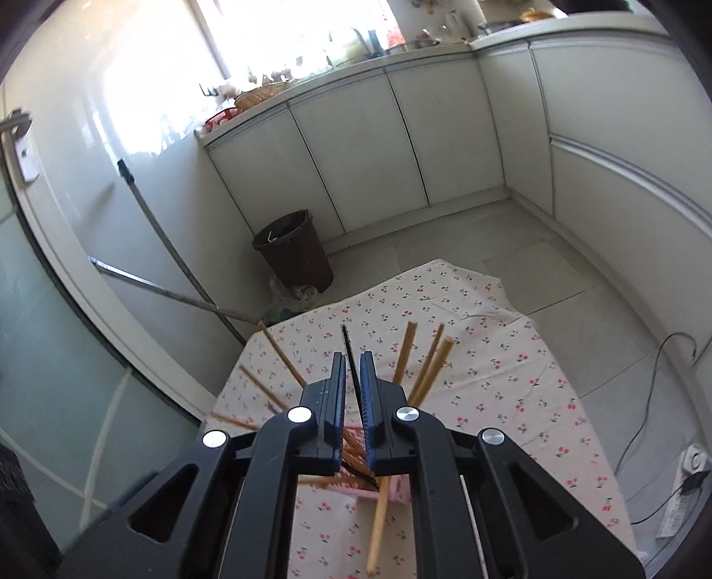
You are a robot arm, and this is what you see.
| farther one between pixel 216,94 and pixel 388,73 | Pixel 216,94. |
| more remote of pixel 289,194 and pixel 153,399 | Pixel 289,194. |
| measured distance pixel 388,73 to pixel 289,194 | 67.0cm. |
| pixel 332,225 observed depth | 122.2cm. |
